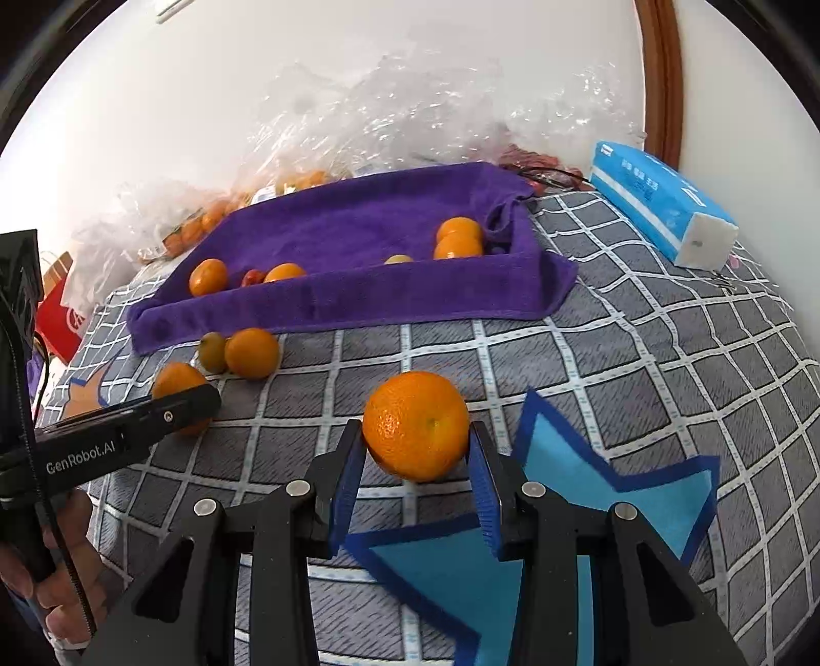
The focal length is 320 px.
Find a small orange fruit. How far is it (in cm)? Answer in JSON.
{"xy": [416, 419], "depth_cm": 10.1}
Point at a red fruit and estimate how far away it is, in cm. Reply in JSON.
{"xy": [254, 276], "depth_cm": 22.4}
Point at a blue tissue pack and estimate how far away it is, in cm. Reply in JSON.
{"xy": [659, 218], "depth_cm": 18.9}
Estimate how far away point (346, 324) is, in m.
0.192
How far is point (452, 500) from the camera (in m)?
0.117
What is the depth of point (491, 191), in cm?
26.0
